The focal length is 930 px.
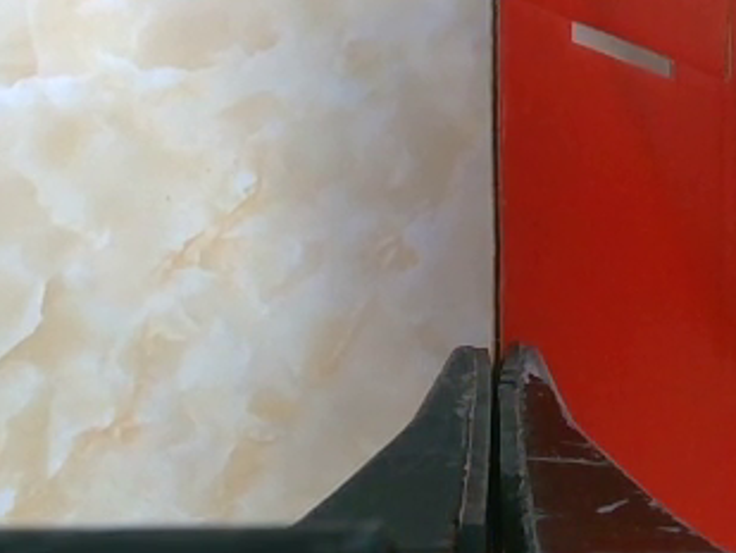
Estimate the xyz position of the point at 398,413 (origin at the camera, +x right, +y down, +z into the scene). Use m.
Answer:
(0.008, 0.033, 0.225)

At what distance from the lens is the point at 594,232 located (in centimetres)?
17.7

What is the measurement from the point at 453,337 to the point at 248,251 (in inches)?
2.10

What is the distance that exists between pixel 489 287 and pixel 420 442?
4.92 inches

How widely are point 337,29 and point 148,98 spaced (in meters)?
0.048

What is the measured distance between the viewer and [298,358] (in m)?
0.227

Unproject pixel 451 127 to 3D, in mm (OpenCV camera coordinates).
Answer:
(21, -36, 227)

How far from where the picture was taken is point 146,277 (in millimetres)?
230

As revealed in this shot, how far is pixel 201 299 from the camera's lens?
0.229 meters

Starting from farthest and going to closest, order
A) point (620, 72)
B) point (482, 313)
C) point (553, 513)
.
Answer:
point (482, 313)
point (620, 72)
point (553, 513)

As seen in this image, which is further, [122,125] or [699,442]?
[122,125]

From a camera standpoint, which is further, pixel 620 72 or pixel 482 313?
pixel 482 313

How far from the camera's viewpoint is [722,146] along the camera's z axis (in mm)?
205

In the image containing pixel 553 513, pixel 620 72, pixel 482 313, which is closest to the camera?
pixel 553 513

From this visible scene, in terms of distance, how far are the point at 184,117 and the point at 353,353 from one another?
70 millimetres

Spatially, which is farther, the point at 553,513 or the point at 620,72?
the point at 620,72

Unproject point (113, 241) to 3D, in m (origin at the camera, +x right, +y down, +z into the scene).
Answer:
(-0.060, -0.008, 0.231)

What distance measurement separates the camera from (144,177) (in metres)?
0.231

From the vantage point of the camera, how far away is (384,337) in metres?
0.226

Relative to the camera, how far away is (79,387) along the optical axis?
23.0cm

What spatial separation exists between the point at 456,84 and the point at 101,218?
9.1 cm

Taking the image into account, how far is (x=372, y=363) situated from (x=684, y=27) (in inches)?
4.16

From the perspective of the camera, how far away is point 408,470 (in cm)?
9.4
